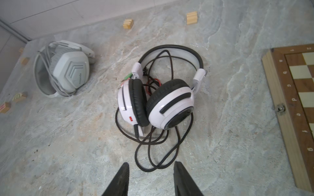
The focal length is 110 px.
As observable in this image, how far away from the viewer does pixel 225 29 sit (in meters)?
0.33

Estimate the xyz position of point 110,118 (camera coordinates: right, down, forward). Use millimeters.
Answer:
(-133, 55, 303)

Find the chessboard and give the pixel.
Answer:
[297, 88]

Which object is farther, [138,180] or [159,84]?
[159,84]

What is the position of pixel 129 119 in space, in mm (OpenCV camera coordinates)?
(-54, 39, 208)

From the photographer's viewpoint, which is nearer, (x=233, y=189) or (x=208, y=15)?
(x=233, y=189)

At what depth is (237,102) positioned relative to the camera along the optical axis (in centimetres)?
25.2

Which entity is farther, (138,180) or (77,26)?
(77,26)

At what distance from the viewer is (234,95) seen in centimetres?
25.9

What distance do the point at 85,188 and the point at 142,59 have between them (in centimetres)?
33.6

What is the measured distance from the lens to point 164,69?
1.070ft

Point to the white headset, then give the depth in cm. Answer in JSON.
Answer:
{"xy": [67, 71], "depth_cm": 29.4}

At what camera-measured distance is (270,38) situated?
11.49 inches

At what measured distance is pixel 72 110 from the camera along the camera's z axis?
1.126 ft

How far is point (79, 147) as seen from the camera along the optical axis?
0.29m

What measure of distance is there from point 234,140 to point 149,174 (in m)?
0.19

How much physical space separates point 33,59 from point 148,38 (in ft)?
1.87

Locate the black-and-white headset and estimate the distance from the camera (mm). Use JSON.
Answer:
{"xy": [169, 105], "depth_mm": 178}

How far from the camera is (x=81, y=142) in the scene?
0.29m

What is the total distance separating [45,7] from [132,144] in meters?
0.66
